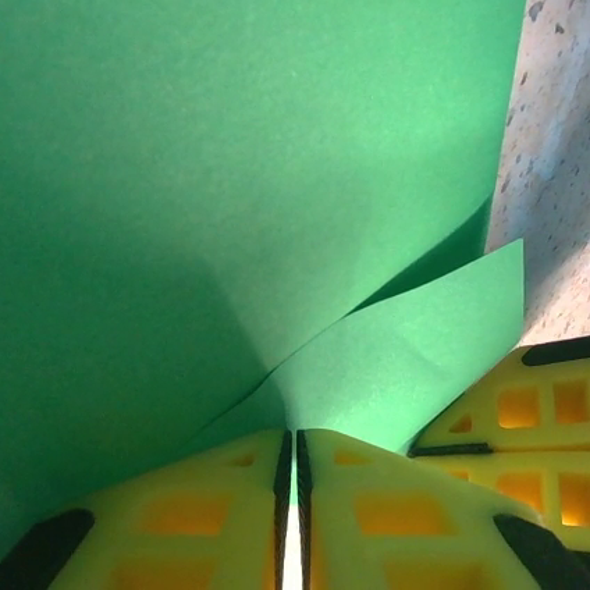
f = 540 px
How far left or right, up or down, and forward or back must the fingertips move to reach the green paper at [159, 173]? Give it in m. 0.014 m to the left, 0.055 m up and 0.014 m back
